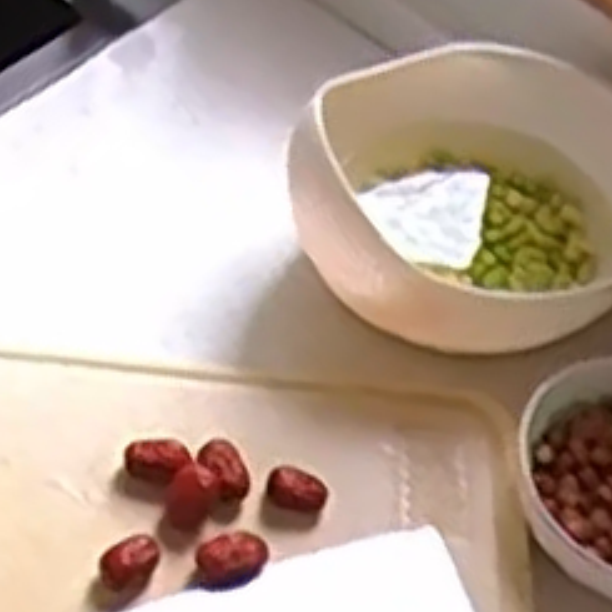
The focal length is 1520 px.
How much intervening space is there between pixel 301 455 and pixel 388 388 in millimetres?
68

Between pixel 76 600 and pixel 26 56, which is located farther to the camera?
pixel 26 56

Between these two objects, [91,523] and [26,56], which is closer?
[91,523]

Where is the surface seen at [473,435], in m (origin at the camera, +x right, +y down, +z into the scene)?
(0.081, 0.063, 0.768)

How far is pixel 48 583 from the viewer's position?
2.190ft

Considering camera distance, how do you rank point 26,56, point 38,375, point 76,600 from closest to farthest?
point 76,600
point 38,375
point 26,56

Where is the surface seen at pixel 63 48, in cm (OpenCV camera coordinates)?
(-15.0, -16.0, 92.6)

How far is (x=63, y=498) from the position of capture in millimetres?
697

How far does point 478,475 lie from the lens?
749 millimetres

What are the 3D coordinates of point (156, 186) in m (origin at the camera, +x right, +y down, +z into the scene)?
(-0.087, -0.069, 0.874)

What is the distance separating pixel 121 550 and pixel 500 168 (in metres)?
0.326

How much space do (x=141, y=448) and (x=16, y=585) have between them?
0.089m

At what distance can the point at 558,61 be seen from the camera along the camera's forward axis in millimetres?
838

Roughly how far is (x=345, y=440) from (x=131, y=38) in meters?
0.330

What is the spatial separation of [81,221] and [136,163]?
0.049m

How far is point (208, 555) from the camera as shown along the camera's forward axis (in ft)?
2.248

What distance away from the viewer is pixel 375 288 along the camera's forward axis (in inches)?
28.89

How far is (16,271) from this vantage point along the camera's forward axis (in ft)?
2.762

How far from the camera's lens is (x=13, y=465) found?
69.5cm

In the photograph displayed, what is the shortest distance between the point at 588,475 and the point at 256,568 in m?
0.167

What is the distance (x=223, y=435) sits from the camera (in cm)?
74.6

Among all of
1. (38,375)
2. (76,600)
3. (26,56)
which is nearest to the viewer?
(76,600)
